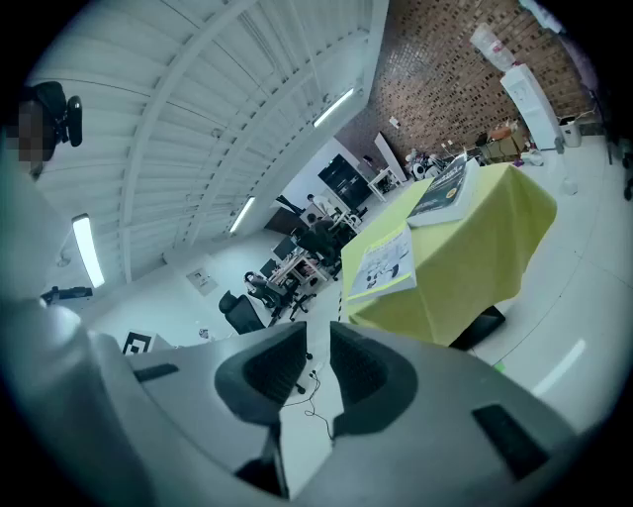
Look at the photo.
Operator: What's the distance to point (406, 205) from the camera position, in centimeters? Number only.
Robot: 56
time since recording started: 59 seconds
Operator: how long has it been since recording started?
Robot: it's been 59 seconds since recording started.
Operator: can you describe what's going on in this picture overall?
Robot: it's a tilted wide-angle view of a large indoor workspace with a white beamed ceiling and a brick-patterned wall. a table with a bright cloth stands in front of the gripper, and there are desks and office chairs further back. the dark gripper fingers show at the bottom.
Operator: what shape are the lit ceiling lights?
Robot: long and thin, like bars
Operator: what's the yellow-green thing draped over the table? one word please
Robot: tablecloth
